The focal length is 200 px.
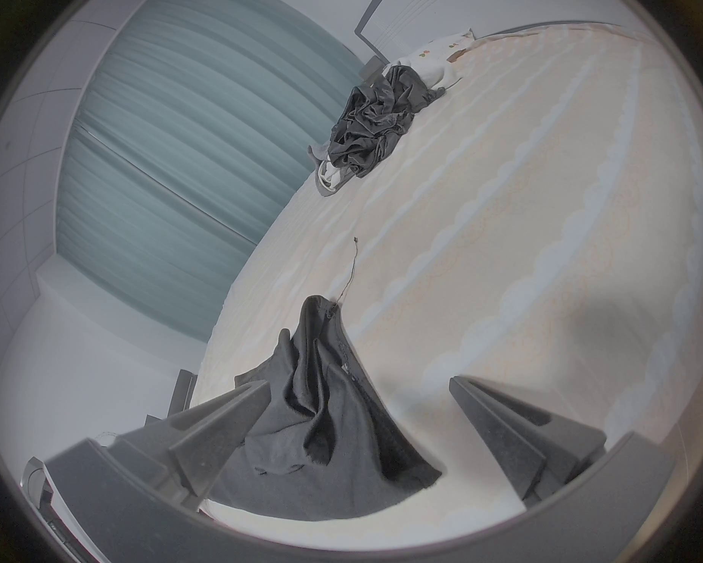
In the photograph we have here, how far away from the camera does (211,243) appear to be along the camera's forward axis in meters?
1.537

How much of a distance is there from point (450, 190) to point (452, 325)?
128 millimetres

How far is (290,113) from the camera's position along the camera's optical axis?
3.735 ft

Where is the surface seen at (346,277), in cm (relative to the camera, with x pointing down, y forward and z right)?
(-0.4, 21.9, -0.5)

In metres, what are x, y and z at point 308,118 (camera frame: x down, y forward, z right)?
(-1.208, 1.192, -0.325)

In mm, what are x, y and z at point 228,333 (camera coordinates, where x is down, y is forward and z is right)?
(182, 613, -434)

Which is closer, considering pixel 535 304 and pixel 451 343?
pixel 535 304

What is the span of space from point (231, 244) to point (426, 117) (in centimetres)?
179.2

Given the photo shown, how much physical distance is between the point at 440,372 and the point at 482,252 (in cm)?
8.0

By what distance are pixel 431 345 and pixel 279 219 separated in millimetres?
1172

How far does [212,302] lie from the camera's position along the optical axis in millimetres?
1881

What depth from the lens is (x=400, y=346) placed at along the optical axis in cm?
12.8

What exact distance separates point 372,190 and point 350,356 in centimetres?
24.0

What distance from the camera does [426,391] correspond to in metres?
0.099

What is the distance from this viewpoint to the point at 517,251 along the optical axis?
0.311 ft

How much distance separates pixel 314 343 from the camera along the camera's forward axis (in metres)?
0.178

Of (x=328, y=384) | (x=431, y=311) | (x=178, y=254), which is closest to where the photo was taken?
(x=431, y=311)

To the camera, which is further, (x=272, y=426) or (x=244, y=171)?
(x=244, y=171)

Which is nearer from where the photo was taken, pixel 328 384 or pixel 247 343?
pixel 328 384

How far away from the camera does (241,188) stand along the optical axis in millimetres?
1366

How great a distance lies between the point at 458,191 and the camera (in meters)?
0.154

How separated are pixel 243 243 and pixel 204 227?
14.76 inches

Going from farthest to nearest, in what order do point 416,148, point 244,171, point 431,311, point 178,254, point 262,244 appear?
1. point 178,254
2. point 244,171
3. point 262,244
4. point 416,148
5. point 431,311
